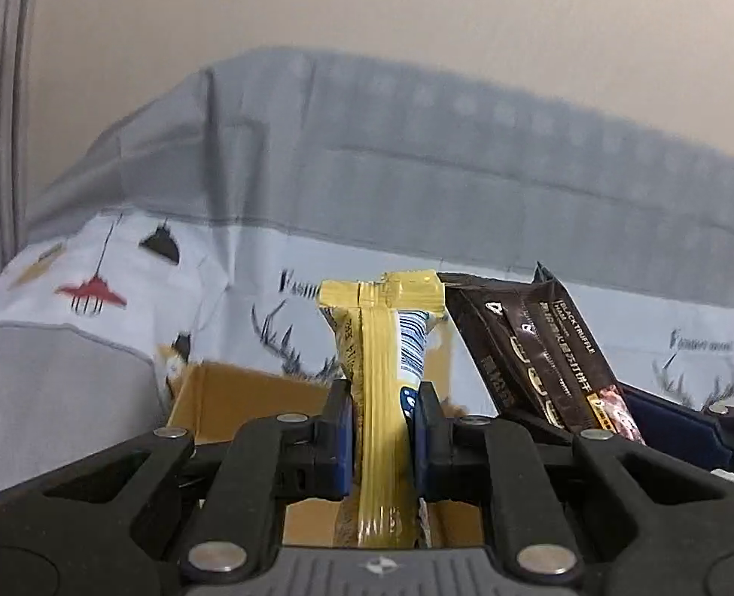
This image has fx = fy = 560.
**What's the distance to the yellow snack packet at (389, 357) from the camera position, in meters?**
0.145 meters

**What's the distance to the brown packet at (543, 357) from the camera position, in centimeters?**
17.3 centimeters

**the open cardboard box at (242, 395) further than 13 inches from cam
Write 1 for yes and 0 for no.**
1

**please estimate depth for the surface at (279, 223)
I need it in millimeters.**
727 millimeters

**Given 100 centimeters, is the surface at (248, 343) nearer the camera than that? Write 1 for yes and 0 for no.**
1

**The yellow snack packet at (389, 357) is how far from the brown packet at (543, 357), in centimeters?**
5.8 centimeters

